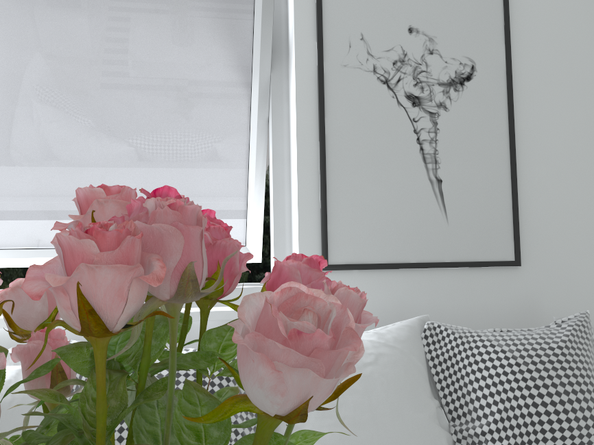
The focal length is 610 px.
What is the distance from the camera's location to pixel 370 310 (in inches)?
80.8

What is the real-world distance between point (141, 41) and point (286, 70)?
51cm

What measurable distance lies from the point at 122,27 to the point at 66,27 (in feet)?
0.60

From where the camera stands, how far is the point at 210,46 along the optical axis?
7.06ft

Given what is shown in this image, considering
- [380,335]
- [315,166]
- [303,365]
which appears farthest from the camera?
[315,166]

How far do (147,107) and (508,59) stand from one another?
132cm

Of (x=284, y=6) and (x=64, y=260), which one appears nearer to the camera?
(x=64, y=260)

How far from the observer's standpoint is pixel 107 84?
2156 millimetres

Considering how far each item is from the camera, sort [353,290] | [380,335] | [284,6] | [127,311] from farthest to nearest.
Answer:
[284,6] → [380,335] → [353,290] → [127,311]

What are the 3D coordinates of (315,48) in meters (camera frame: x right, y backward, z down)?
(0.07, -2.09, -0.60)

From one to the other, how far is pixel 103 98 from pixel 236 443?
200 cm

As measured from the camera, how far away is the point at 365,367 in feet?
5.11

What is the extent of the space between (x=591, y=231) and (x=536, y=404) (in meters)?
0.96

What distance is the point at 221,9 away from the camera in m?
2.10

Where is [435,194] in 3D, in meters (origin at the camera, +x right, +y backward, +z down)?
(0.48, -2.11, -0.10)

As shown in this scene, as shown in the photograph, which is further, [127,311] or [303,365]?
[127,311]

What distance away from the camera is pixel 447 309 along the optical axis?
6.89 feet

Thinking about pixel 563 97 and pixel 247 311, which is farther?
pixel 563 97

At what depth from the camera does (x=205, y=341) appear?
0.47 metres

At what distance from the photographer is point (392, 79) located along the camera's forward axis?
2.12m

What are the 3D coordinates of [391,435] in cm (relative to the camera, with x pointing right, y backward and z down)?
(23, -145, 51)

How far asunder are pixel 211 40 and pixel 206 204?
630 millimetres

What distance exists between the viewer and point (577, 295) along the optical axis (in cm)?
219
